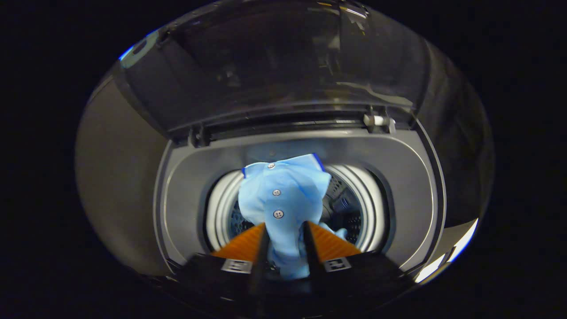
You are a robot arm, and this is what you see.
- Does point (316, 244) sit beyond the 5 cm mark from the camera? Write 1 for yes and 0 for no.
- 1
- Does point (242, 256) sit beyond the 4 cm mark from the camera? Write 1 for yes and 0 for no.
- 1
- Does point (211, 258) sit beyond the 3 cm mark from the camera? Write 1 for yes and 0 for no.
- 1
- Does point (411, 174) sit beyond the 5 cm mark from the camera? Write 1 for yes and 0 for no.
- 1
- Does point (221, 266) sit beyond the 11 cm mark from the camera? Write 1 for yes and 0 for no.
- 0
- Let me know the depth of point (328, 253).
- Approx. 8.1 cm.
